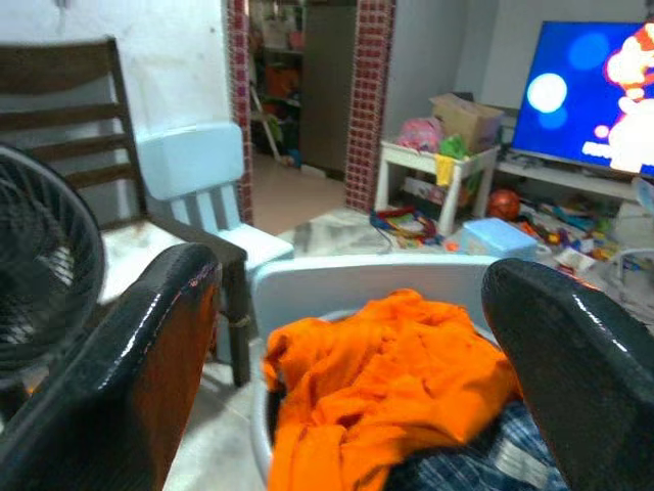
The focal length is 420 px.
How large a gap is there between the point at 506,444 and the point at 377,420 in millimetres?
109

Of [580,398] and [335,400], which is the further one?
[335,400]

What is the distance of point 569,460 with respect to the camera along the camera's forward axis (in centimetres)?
7.1

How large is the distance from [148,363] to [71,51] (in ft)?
3.86

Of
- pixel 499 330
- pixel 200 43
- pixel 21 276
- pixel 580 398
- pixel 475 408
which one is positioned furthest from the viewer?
pixel 200 43

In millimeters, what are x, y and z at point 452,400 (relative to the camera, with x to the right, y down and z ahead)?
(106, 133, 352)

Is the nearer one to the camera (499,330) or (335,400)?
(499,330)

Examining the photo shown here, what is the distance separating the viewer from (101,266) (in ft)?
1.56

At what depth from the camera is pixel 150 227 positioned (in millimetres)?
1104

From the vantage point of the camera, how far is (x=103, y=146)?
1071 mm

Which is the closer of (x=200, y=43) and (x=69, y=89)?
(x=69, y=89)

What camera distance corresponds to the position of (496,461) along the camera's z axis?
1.124ft

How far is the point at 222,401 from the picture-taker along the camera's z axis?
3.777 feet

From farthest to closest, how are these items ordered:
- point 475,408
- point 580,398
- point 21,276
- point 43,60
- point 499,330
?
point 43,60 → point 21,276 → point 475,408 → point 499,330 → point 580,398

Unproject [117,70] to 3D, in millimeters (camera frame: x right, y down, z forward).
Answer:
(-537, -443, 1053)

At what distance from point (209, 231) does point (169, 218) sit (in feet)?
0.77

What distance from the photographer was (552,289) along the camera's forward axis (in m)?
0.08

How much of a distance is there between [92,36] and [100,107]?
17.1 centimetres

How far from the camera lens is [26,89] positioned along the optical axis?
36.46 inches

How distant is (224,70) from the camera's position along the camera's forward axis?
133.4cm

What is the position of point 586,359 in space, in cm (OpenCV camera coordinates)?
(4.1, 1.8, 6.6)

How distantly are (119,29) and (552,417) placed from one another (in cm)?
128.6
